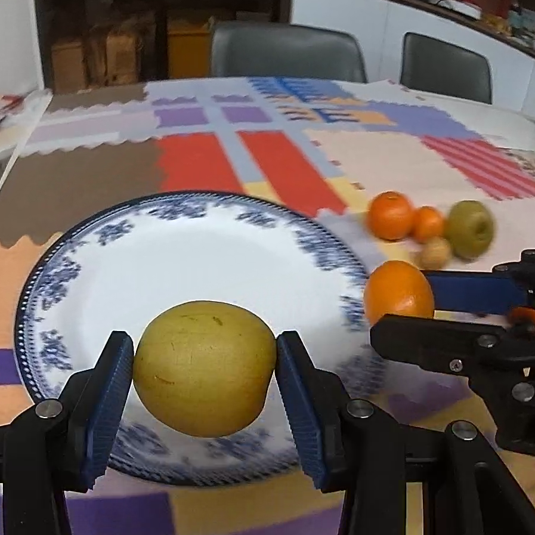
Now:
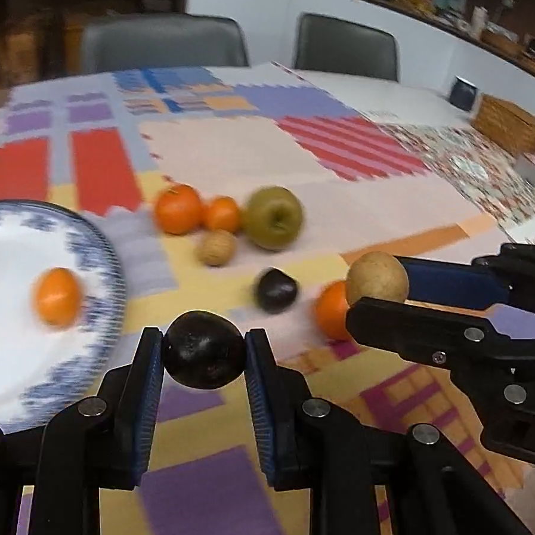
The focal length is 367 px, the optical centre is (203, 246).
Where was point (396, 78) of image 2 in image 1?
[490, 101]
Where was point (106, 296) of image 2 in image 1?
[361, 296]
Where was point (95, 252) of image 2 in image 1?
[330, 252]
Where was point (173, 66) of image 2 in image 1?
[301, 77]
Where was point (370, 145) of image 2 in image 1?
[499, 167]
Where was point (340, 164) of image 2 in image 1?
[483, 184]
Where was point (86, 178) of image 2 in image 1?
[277, 177]
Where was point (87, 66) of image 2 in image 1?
[216, 69]
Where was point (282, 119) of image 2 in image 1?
[423, 137]
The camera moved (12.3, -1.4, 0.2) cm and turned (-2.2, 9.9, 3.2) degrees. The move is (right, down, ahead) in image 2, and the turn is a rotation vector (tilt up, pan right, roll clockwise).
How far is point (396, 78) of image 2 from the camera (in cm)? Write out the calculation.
Match in image 1: (490, 101)
Lens distortion: too large to triangulate
Depth ≈ 95.4 cm
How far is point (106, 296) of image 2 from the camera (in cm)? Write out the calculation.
Match in image 1: (361, 296)
Lens distortion: too large to triangulate
Depth ≈ 22.6 cm
